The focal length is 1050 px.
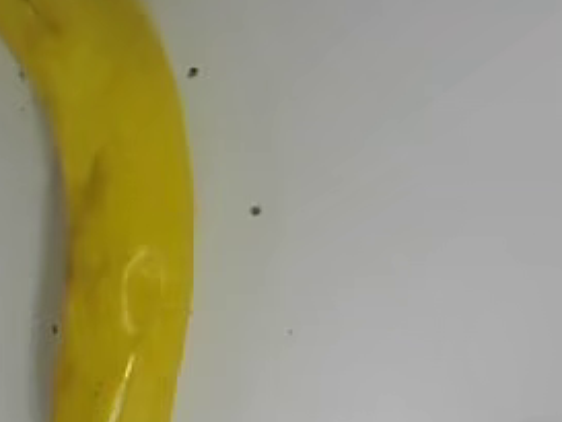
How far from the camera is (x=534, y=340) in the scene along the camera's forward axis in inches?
11.98

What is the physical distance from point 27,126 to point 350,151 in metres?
0.09

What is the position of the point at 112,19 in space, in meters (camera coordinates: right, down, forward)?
(-0.040, -0.046, 0.249)

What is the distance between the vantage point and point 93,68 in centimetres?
24.7

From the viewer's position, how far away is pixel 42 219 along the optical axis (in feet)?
0.92

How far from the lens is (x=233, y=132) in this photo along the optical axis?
286 millimetres

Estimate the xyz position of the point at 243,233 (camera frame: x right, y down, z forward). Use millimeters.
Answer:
(-10, 6, 290)

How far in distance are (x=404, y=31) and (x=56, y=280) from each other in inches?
4.56

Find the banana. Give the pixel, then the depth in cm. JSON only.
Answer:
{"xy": [110, 202], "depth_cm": 25.1}

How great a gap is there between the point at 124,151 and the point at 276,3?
0.07 metres

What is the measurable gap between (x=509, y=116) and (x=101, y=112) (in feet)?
0.38

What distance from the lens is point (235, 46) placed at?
28.4cm

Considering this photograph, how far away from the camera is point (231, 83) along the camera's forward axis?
0.28m

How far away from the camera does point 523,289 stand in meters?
0.30

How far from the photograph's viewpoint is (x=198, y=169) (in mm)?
286
